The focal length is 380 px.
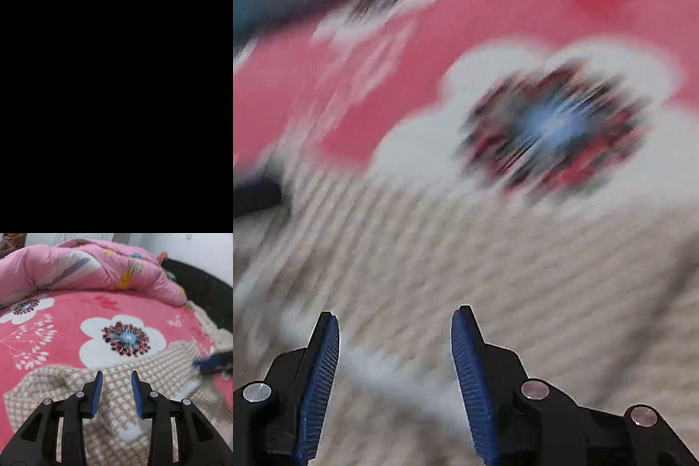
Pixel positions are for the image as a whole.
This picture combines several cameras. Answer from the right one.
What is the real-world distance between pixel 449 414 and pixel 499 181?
14.2 centimetres

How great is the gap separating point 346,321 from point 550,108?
19.0 cm

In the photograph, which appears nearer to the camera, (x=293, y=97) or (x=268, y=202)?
(x=268, y=202)

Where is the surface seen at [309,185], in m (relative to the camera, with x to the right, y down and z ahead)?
(-0.104, -0.032, 0.237)

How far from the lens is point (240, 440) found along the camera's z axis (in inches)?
2.24

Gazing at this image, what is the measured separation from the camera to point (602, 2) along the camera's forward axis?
29.7 centimetres

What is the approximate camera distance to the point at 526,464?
0.216ft

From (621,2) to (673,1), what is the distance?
5.5 cm

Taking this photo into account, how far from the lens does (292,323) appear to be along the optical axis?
0.18m

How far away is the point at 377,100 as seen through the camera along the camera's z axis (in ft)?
1.07

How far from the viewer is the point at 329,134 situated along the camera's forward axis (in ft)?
1.06

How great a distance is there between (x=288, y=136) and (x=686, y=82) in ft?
1.20

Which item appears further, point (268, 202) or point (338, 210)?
point (338, 210)

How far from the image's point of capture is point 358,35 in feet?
1.43

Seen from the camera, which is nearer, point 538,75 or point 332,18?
point 538,75

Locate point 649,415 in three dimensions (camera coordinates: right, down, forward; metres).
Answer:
(0.044, 0.041, 0.071)

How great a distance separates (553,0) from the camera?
32.2 centimetres
